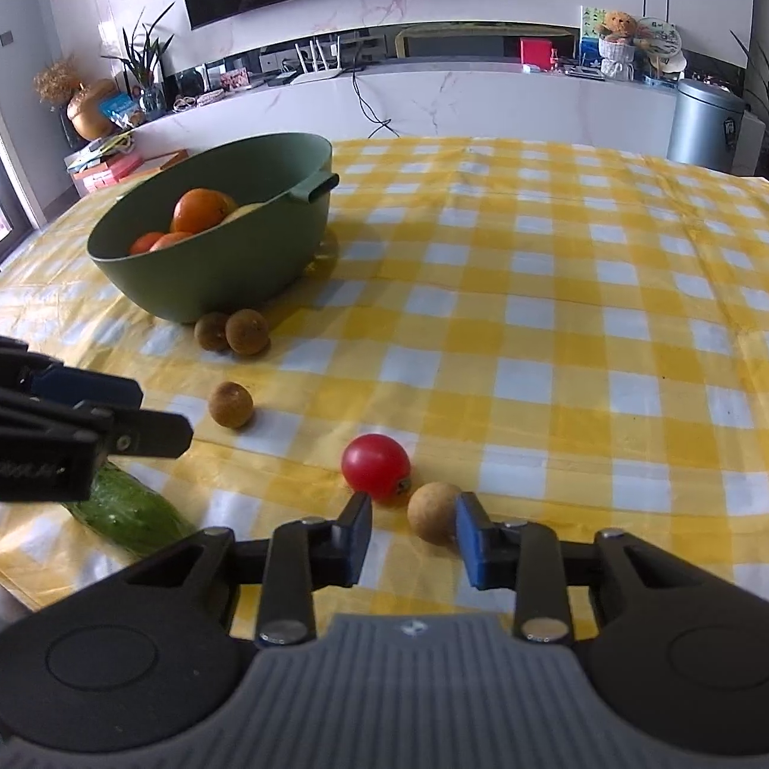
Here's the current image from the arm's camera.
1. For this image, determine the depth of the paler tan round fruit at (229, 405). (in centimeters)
21.7
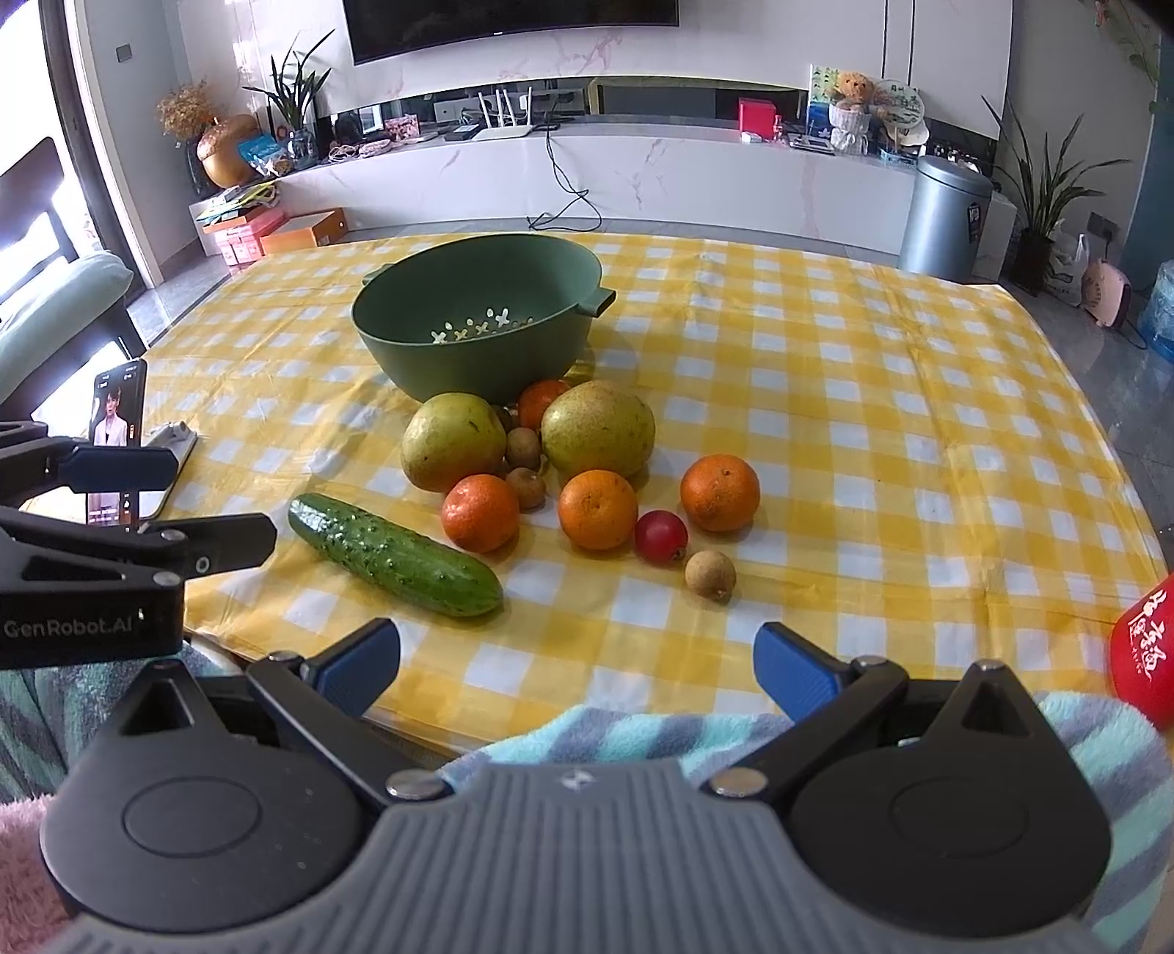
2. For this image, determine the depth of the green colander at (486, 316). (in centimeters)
49.8
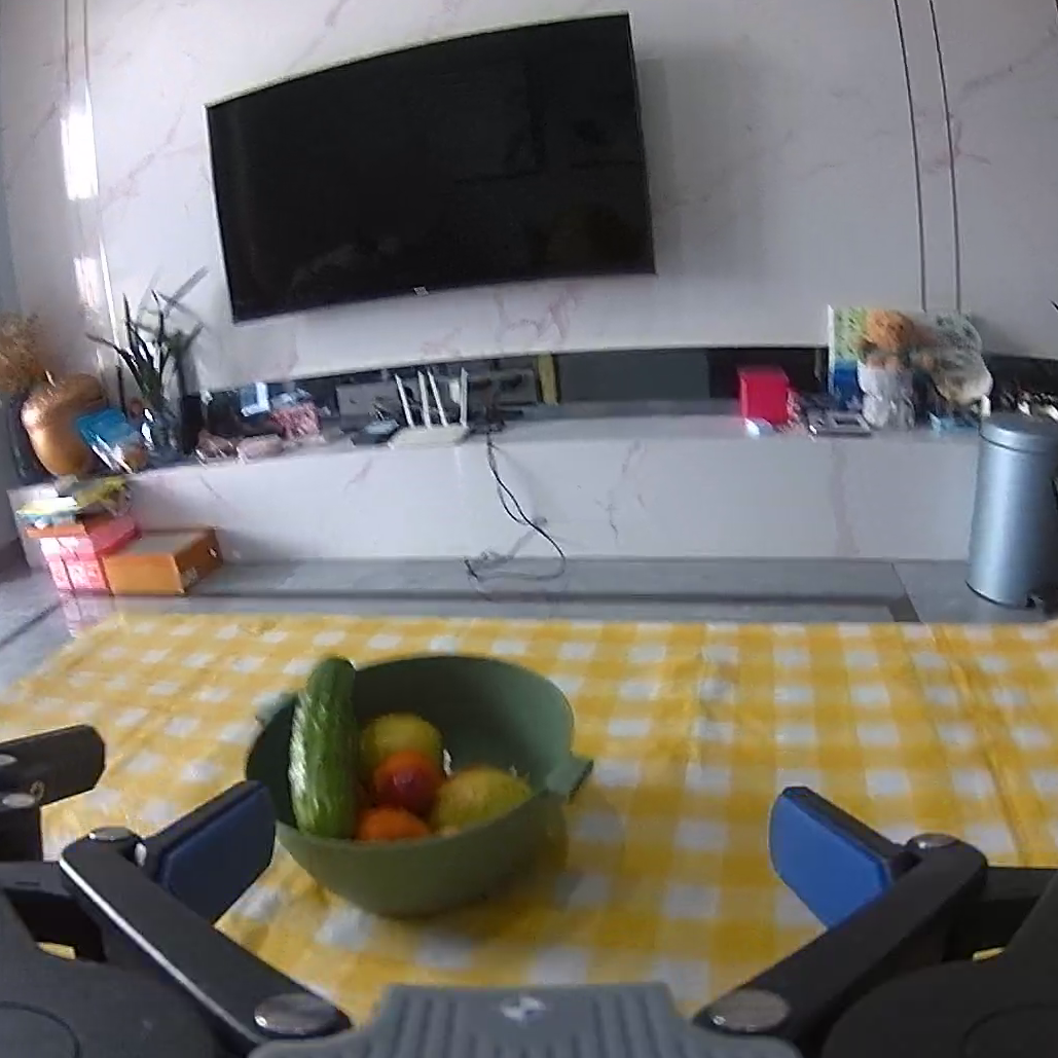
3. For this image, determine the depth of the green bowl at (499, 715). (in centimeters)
51.6
